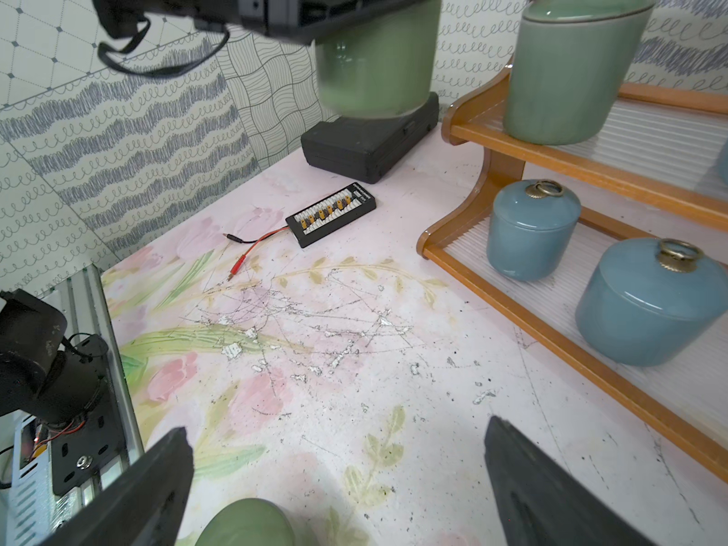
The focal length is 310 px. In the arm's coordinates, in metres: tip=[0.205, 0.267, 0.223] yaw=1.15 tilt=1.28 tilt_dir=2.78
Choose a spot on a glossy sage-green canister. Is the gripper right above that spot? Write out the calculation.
Glossy sage-green canister: pixel (578, 40)
Where the gripper would land: (390, 545)
Gap right in the image: about 0.171 m
Gap up in the image: about 0.217 m
Image right, in the arm's axes = (cos(yaw), sin(yaw)) = (cos(1.15), sin(1.15)) = (0.408, 0.913)
Image up, in the arm's axes = (-sin(yaw), cos(yaw)) = (-0.913, 0.408)
Move = gap right * image right + gap up * image up = 0.171 * (0.408, 0.913) + 0.217 * (-0.913, 0.408) = (-0.128, 0.245) m
New position = tip + move = (0.205, 0.267) + (-0.128, 0.245) = (0.077, 0.512) m
Length of the move = sqrt((-0.128)^2 + 0.245^2) = 0.276 m
Lined up (within 0.02 m)? 0.276 >= 0.02, so no
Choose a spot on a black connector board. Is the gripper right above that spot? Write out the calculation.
Black connector board: pixel (351, 203)
Where the gripper would land: (390, 545)
Gap right in the image: about -0.015 m
Gap up in the image: about 0.401 m
Image right, in the arm's axes = (cos(yaw), sin(yaw)) = (cos(1.15), sin(1.15)) = (0.408, 0.913)
Image up, in the arm's axes = (-sin(yaw), cos(yaw)) = (-0.913, 0.408)
Move = gap right * image right + gap up * image up = -0.015 * (0.408, 0.913) + 0.401 * (-0.913, 0.408) = (-0.372, 0.150) m
New position = tip + move = (0.205, 0.267) + (-0.372, 0.150) = (-0.167, 0.417) m
Length of the move = sqrt((-0.372)^2 + 0.150^2) = 0.401 m
Lined up (within 0.02 m)? 0.401 >= 0.02, so no
